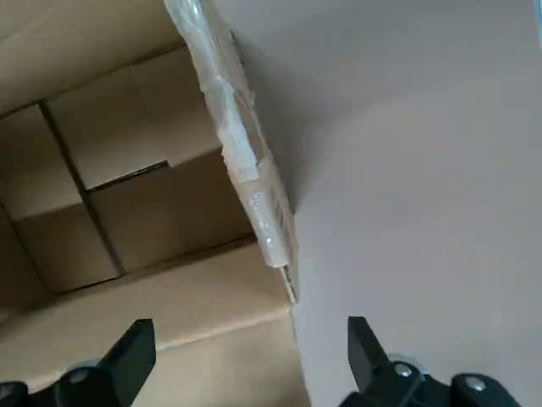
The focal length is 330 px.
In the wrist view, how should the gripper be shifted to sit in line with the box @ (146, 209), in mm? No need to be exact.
144 mm to the left, 21 mm up
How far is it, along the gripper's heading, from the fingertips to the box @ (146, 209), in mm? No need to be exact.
242 mm
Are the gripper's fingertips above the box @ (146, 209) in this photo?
no
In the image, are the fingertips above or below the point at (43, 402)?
above
